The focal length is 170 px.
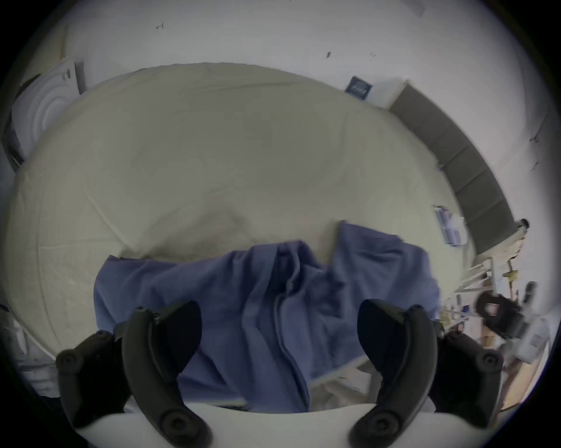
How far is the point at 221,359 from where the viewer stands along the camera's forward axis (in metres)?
0.120

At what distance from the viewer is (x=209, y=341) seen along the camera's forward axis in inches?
4.97

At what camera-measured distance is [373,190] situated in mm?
336

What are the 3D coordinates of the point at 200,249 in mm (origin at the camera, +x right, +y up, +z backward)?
(-91, -28, -172)

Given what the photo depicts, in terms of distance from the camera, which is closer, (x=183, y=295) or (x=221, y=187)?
(x=183, y=295)

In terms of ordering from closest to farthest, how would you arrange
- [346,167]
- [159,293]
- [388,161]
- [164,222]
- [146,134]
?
[159,293], [164,222], [146,134], [346,167], [388,161]

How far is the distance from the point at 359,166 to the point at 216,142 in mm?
316

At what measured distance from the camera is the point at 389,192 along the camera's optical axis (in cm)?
36.7

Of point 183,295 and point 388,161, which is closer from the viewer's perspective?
point 183,295

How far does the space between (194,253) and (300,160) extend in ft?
0.754

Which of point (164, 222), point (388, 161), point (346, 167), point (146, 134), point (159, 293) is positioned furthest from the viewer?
point (388, 161)

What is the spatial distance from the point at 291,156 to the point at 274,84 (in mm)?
372

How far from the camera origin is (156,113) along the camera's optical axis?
22.1 cm

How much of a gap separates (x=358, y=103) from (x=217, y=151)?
2.968 feet

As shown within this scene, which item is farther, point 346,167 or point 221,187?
point 346,167

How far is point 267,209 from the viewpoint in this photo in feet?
0.726

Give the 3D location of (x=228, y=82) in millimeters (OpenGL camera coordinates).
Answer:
(-152, 410, -344)

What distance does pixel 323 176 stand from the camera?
0.289 metres

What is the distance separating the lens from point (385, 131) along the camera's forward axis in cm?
59.5

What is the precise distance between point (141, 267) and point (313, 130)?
0.411 m

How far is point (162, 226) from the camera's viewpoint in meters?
0.163

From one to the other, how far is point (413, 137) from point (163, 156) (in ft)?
3.932

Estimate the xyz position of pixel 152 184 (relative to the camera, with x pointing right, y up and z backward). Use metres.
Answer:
(-0.172, 0.054, -0.174)
